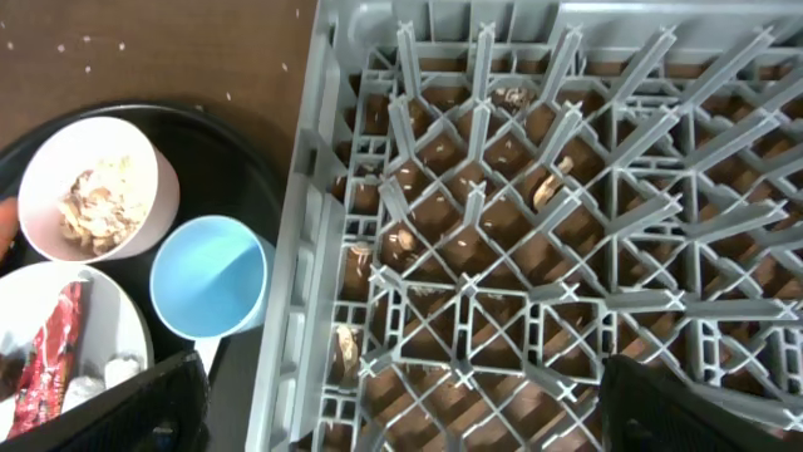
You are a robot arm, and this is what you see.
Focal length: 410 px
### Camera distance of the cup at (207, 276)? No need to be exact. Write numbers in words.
Three hundred six millimetres.

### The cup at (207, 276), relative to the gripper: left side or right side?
Left.

